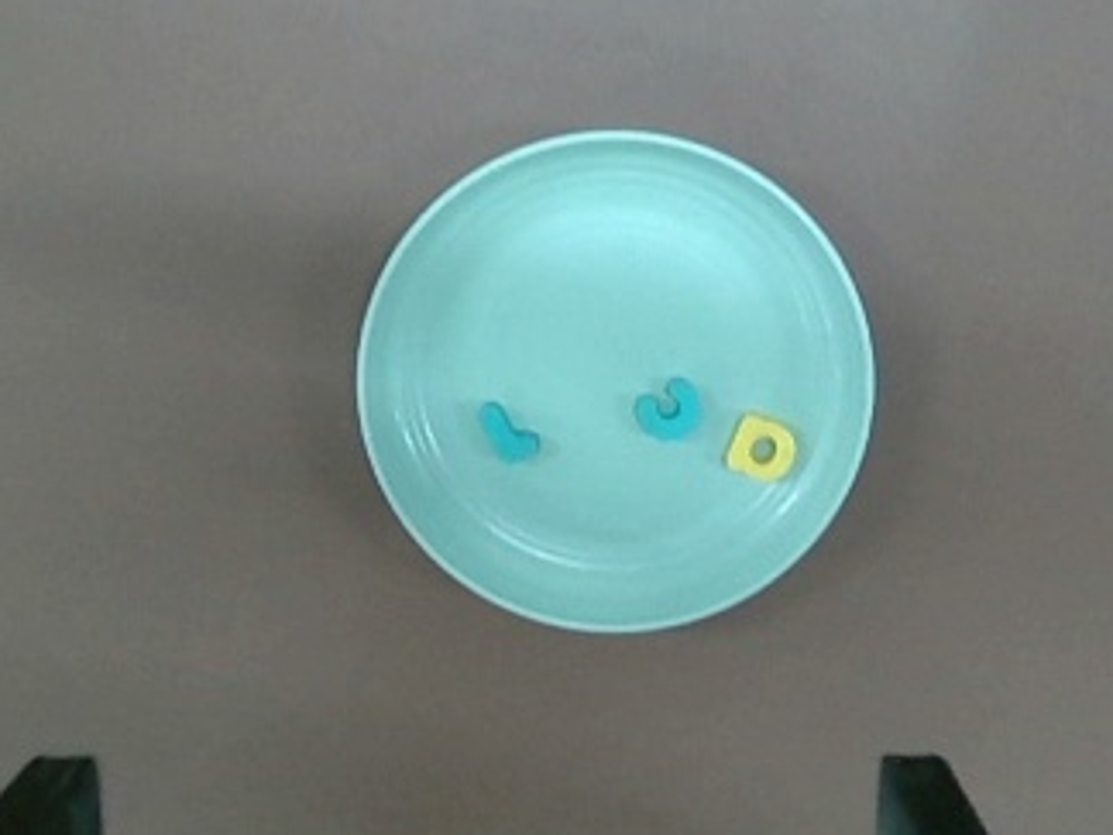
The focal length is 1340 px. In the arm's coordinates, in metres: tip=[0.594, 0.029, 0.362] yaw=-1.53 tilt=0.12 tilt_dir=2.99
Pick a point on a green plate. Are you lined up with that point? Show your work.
Green plate: pixel (609, 266)
Where the gripper would land: (572, 251)
Gap right in the picture ~ 0.014 m
Gap up in the picture ~ -0.007 m
Picture right, in the arm's axes = (cos(yaw), sin(yaw)) = (cos(-1.53), sin(-1.53)) = (0.041, -0.999)
Picture up, in the arm's axes = (-sin(yaw), cos(yaw)) = (0.999, 0.041)
Move = gap right * picture right + gap up * picture up = 0.014 * (0.041, -0.999) + (-0.007) * (0.999, 0.041) = (-0.006, -0.014) m
New position = tip + move = (0.594, 0.029) + (-0.006, -0.014) = (0.588, 0.015) m
Length of the move = sqrt((-0.006)**2 + (-0.014)**2) = 0.015 m
Lined up (within 0.02 m)? 0.015 < 0.02, so yes
